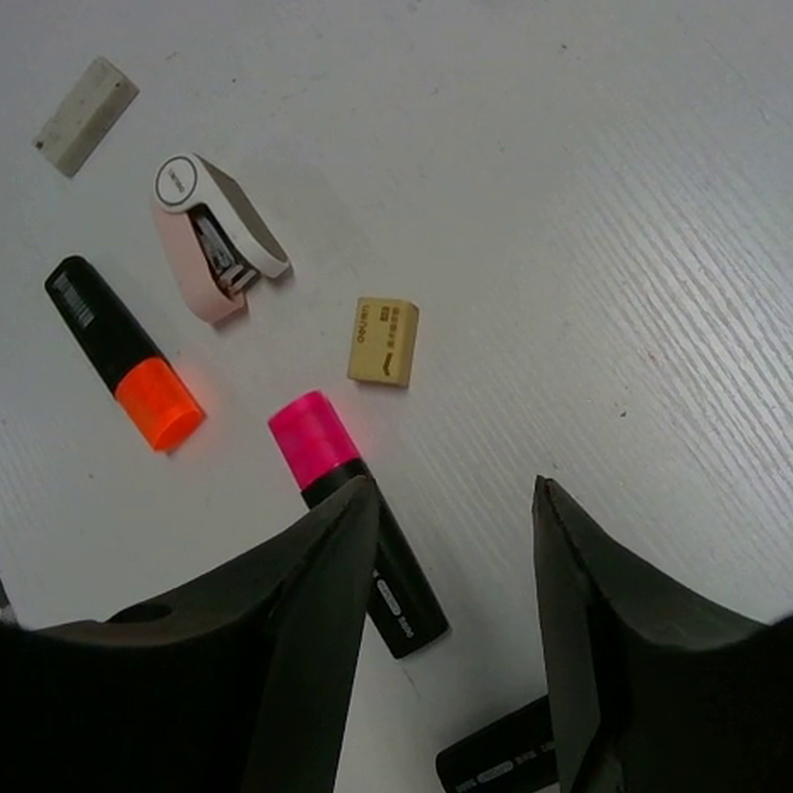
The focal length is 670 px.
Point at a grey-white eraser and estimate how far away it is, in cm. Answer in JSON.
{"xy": [103, 93], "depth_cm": 31.1}
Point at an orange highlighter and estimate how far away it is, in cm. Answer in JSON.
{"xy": [142, 380], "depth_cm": 28.1}
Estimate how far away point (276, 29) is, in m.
0.301
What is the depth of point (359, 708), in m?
0.257
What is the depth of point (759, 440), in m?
0.229
